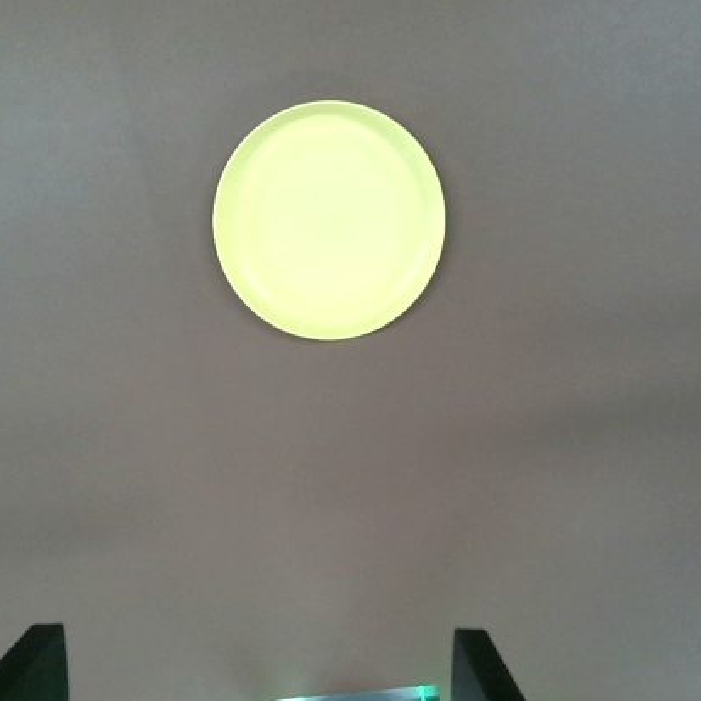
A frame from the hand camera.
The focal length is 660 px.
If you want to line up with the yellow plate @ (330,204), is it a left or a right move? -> Right
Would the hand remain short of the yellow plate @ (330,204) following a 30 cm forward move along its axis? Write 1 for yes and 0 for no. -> 1
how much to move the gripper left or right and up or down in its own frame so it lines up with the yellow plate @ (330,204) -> Right: 3.1 cm / up: 17.9 cm
